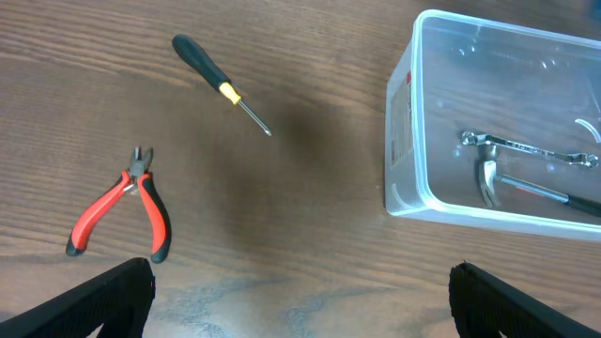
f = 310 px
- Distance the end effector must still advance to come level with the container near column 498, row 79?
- 0.293 m along the approach axis.
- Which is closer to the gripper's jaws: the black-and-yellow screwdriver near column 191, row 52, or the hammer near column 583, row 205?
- closer: the black-and-yellow screwdriver
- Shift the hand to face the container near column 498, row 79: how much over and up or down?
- Correction is 0.228 m right and 0.011 m up.
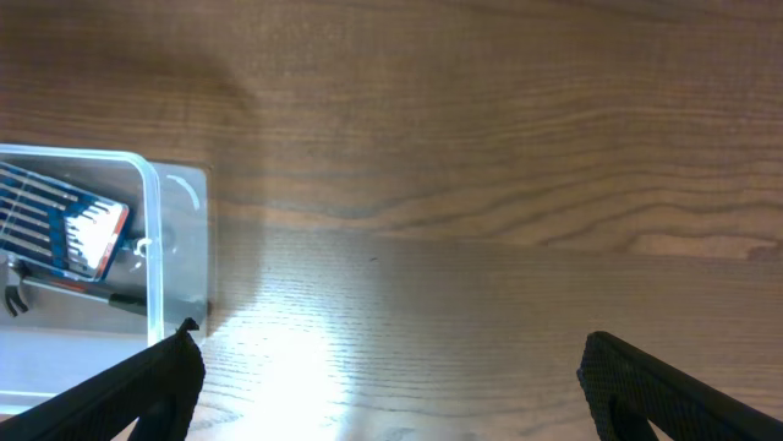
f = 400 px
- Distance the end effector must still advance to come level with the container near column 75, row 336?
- 0.219 m along the approach axis.
